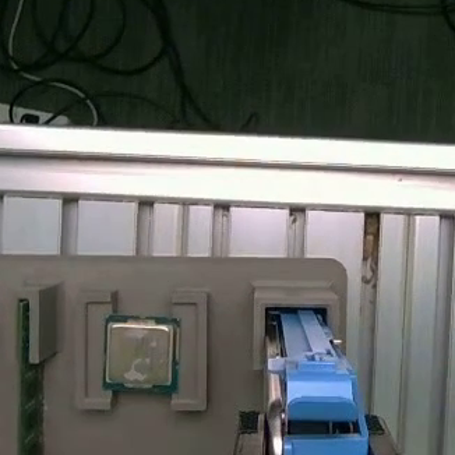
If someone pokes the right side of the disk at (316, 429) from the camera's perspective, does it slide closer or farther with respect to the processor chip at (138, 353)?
Closer
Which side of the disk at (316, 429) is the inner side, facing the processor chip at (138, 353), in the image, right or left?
Left
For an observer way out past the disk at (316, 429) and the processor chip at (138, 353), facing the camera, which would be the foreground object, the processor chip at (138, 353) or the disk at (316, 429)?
The processor chip
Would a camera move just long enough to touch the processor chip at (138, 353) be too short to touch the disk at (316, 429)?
No
